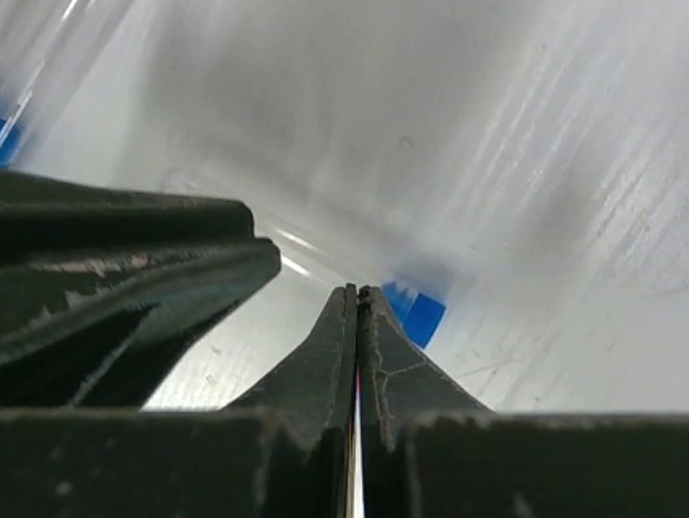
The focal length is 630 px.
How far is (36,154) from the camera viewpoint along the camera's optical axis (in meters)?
0.186

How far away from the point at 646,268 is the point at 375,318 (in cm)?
7.3

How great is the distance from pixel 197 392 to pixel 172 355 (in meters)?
0.060

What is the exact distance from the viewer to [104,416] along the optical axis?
36 mm

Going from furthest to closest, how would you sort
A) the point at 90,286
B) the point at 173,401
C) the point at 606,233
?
the point at 173,401
the point at 606,233
the point at 90,286

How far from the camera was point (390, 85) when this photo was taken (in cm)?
15.2

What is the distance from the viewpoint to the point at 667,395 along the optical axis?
0.511ft

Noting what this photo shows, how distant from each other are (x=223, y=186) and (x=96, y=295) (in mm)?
74

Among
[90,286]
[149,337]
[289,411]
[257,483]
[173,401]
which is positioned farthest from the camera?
[173,401]

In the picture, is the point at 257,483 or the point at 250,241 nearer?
the point at 257,483

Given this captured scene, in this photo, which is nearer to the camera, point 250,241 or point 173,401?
point 250,241

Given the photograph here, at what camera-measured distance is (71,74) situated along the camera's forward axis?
0.175 m

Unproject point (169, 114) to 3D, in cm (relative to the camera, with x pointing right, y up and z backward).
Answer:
(-4.8, 4.0, -17.1)

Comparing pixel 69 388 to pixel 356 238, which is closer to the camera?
pixel 69 388

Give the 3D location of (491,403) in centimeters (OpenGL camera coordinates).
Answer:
(4.0, -3.9, -17.0)

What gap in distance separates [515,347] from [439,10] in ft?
0.284

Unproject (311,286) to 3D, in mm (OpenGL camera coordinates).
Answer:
(-9, -7, -175)

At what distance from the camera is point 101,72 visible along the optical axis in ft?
0.566

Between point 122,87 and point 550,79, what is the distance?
0.113 m

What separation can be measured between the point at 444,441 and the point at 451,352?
13.7 cm

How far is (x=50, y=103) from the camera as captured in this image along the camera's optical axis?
7.07 inches

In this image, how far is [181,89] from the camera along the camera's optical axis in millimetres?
167

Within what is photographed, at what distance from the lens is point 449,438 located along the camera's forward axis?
3.4 cm
